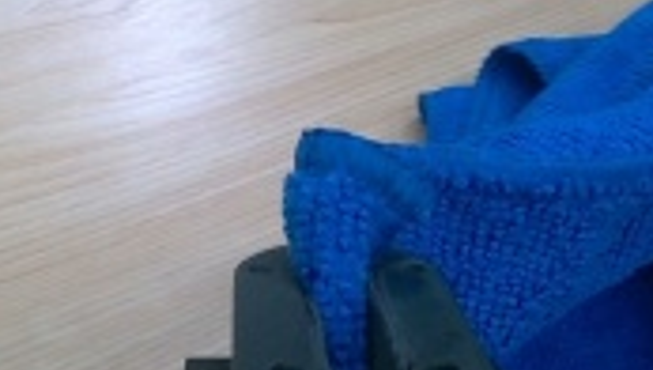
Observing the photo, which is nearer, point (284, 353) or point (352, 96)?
point (284, 353)

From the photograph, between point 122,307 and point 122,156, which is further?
point 122,156

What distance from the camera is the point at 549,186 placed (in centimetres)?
11.8

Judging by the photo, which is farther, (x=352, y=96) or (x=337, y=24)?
(x=337, y=24)

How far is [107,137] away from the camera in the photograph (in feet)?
0.725

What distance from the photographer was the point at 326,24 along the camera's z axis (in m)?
0.277

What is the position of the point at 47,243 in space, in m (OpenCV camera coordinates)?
(-0.067, 0.014, 0.191)

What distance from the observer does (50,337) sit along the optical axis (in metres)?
0.172

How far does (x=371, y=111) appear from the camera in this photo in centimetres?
24.7

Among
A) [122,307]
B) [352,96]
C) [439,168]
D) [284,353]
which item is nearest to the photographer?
[284,353]

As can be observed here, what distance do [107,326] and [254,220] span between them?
0.159 ft

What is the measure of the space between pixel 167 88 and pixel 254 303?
0.157 m

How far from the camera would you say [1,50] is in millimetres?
240

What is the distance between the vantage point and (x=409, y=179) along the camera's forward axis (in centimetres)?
11.6

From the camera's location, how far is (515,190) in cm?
11.7

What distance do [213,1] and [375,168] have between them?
179 mm

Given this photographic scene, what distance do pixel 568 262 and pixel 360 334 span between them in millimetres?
44

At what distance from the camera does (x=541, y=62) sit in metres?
0.224

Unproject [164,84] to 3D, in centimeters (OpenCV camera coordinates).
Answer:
(-4.8, -2.9, 24.1)

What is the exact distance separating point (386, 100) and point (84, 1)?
0.103 m

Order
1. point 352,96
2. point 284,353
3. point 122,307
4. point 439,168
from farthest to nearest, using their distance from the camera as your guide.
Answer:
point 352,96 → point 122,307 → point 439,168 → point 284,353

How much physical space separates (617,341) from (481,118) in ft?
0.270

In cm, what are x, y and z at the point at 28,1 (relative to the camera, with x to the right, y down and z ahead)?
(-9.6, -5.8, 26.1)
